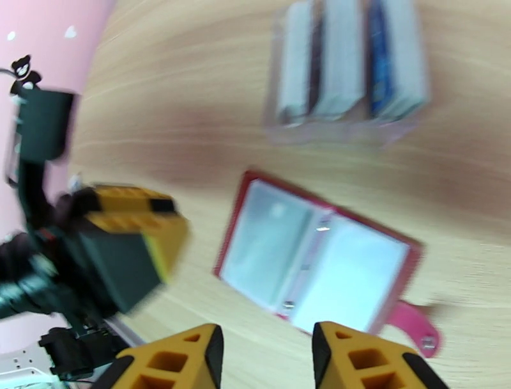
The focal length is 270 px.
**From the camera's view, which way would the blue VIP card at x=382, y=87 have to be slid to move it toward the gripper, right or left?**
left

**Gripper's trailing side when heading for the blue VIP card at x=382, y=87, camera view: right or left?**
left

